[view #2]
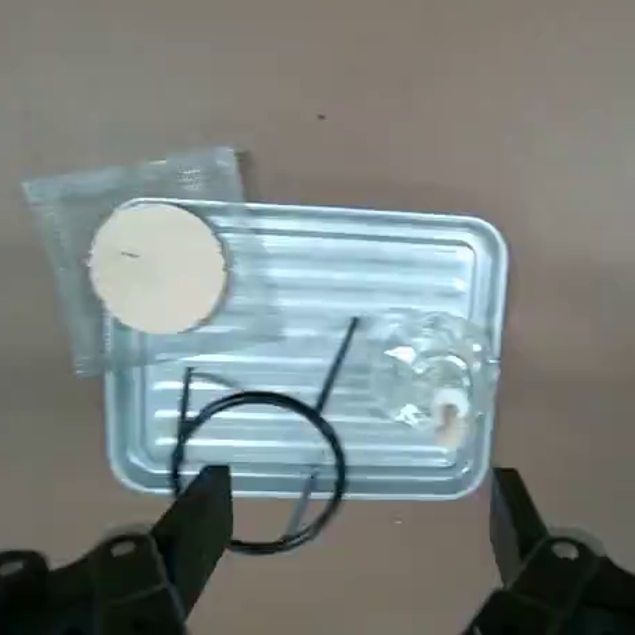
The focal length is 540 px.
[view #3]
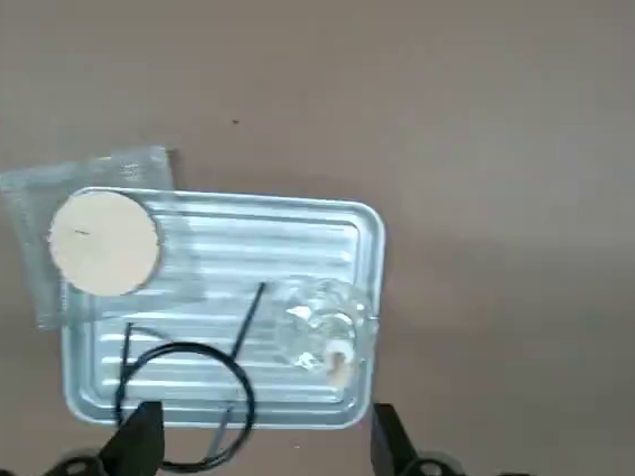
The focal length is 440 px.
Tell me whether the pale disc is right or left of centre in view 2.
left

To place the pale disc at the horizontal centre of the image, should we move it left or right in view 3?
right

